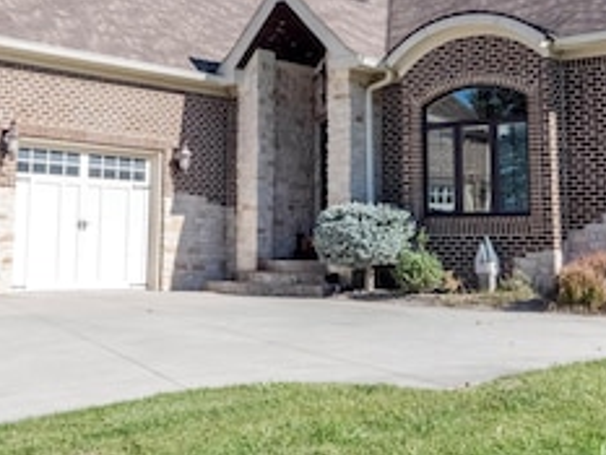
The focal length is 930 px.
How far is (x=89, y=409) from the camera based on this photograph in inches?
239

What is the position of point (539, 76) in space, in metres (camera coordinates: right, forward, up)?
(3.65, 14.56, 2.37)

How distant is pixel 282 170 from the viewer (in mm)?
17519

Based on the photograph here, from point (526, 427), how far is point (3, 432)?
2938 mm

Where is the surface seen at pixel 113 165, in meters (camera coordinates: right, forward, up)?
(-3.36, 16.15, 1.11)

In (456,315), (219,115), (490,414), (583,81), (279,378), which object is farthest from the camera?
(219,115)

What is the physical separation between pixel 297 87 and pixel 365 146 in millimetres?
2318

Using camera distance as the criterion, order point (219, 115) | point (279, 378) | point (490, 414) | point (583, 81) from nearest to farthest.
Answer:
point (490, 414) < point (279, 378) < point (583, 81) < point (219, 115)

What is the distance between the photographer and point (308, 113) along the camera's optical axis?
18024 mm

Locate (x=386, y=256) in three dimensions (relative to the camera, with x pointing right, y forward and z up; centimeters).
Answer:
(128, 1492, -40)

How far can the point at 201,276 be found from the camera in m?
17.2

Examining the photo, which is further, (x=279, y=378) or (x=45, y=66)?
(x=45, y=66)

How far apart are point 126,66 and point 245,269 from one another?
429cm

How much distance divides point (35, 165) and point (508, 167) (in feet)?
25.2

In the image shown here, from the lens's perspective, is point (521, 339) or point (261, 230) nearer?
point (521, 339)

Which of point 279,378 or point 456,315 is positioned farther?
point 456,315

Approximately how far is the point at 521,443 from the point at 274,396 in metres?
1.86

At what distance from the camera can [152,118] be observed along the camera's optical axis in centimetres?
1636

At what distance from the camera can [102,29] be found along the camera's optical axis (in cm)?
1601

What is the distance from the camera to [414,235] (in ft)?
51.2

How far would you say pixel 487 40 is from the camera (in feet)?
49.4

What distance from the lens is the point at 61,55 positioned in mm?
14660

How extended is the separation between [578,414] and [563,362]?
8.20 ft
